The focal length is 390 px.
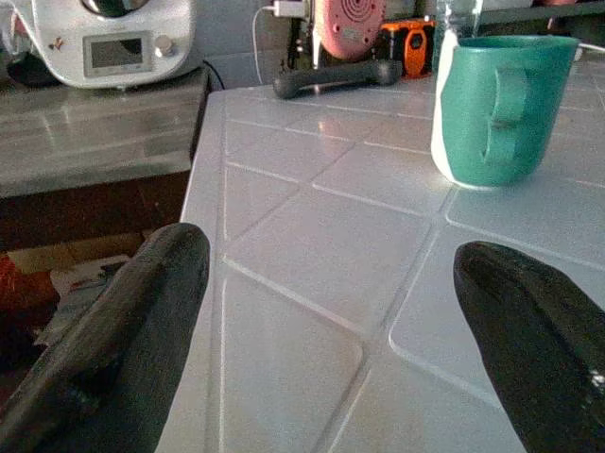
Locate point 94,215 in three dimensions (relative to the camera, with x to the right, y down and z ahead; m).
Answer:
(-0.227, -0.011, 0.406)

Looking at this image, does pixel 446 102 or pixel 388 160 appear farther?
pixel 388 160

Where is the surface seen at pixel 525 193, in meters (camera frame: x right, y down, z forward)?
(0.151, -0.022, 0.265)

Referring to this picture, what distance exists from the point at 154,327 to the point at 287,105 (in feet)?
1.63

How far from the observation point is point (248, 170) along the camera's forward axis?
33.5cm

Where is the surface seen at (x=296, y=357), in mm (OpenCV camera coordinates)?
(-4, 54, 158)

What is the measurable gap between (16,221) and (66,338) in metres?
0.42

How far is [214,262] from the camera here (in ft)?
0.72

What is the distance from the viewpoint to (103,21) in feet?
2.26

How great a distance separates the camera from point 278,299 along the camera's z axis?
188mm

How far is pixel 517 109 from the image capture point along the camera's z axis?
0.22 meters

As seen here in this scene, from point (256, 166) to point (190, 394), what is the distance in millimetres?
230

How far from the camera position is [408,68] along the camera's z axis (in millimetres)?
608

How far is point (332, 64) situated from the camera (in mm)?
647

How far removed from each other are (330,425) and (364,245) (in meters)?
0.11

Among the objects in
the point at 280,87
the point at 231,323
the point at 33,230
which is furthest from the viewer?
the point at 280,87

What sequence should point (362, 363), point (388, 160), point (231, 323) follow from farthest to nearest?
point (388, 160), point (231, 323), point (362, 363)

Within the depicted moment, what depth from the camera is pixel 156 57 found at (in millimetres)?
680

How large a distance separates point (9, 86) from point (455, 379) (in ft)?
3.54

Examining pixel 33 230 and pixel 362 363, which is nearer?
pixel 362 363

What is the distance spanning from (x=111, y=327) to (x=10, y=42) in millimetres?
1057

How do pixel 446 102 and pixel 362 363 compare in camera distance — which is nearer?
pixel 362 363

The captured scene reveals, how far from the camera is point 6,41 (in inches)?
32.53
